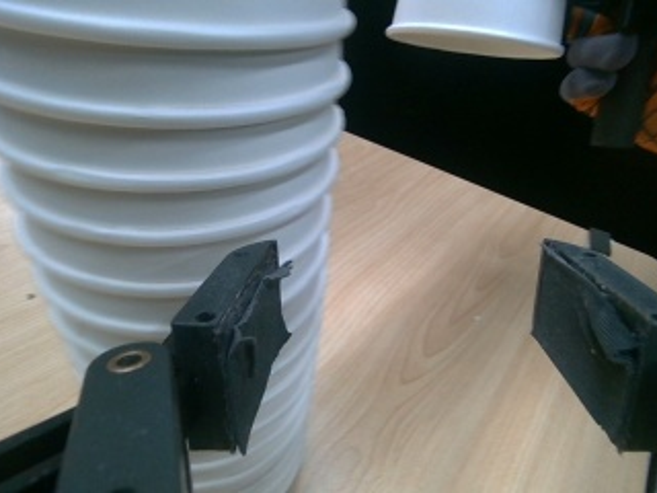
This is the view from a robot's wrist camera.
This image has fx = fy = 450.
farthest of the surface at [565, 461] and the surface at [202, 432] ... The surface at [565, 461].
Euclidean distance the surface at [58, 105] to the surface at [423, 233] ... 0.344 m.
single white cup pixel ... [477, 25]
